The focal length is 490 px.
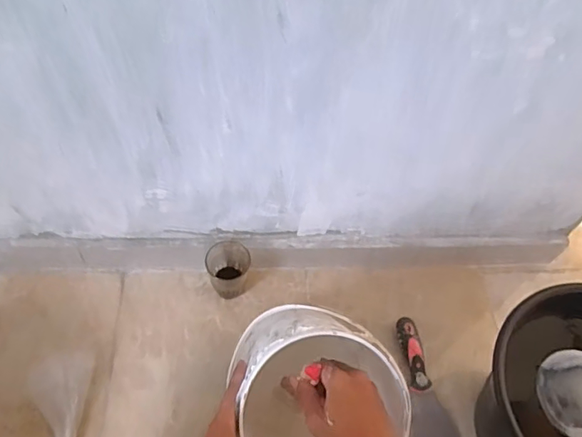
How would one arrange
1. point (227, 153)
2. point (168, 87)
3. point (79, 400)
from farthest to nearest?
1. point (79, 400)
2. point (227, 153)
3. point (168, 87)

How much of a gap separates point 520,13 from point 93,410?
69.8 cm

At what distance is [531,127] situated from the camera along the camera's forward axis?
58.8cm

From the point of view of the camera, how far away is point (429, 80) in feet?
1.717

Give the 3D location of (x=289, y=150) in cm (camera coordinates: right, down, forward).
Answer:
(-0.2, -8.4, 60.0)

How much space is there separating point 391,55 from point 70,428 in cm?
60.6

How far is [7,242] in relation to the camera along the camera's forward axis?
71.9cm

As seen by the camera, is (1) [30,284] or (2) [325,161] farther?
(1) [30,284]

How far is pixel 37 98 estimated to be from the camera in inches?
19.92

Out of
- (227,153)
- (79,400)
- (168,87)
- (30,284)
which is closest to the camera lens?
(168,87)

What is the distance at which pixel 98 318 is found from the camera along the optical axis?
0.742m

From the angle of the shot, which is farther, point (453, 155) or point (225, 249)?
point (225, 249)

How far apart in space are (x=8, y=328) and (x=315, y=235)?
19.13 inches

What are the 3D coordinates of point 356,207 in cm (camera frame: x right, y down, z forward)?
(9.4, -1.6, 71.7)

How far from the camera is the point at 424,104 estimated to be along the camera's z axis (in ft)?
1.814

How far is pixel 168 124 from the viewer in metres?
0.550

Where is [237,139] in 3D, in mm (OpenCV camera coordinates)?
(-63, -94, 576)

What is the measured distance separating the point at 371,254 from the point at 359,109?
0.329 meters

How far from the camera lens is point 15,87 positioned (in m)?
0.488

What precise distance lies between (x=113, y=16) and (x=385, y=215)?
465 mm

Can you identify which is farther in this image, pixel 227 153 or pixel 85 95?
pixel 227 153

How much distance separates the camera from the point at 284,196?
675mm

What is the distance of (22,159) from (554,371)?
68.1 centimetres
